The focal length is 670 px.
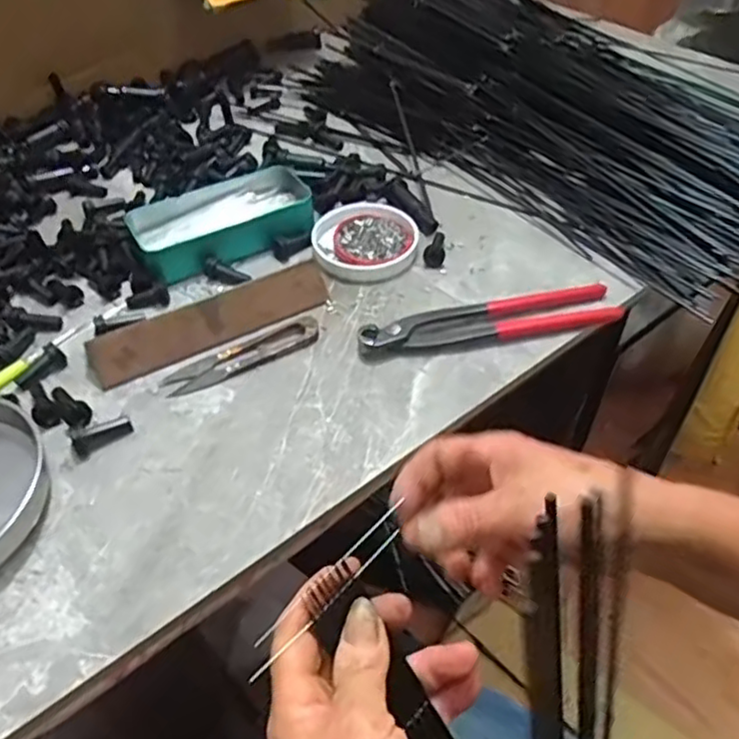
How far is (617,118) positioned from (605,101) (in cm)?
2.5

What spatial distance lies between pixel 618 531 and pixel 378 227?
0.35m

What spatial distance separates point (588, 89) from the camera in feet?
2.18

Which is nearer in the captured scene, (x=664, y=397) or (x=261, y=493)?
(x=261, y=493)

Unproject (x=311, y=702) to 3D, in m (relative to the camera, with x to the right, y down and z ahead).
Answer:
(-0.025, 0.145, 0.293)

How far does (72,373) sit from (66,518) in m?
0.13

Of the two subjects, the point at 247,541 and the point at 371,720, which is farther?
the point at 247,541

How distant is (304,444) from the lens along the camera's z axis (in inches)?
17.47

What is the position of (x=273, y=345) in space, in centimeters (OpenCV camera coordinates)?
(-7.2, -1.8, 50.4)

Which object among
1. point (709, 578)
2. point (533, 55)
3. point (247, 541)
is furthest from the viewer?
point (533, 55)

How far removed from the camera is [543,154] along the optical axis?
65.6 centimetres

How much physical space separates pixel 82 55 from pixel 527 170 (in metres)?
0.63

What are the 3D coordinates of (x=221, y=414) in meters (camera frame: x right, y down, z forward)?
(-0.102, 0.031, 0.463)

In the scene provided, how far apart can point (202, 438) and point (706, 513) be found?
0.984ft

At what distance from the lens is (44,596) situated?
1.236 ft

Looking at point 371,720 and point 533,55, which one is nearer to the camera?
point 371,720

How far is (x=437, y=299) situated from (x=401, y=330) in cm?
6.4

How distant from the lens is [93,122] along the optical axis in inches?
29.50

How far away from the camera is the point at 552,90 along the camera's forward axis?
2.207ft

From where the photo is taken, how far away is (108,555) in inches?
15.45

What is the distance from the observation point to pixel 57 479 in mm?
431

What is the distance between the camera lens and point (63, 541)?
0.40 metres

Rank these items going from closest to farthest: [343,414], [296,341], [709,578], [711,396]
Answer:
[709,578]
[343,414]
[296,341]
[711,396]
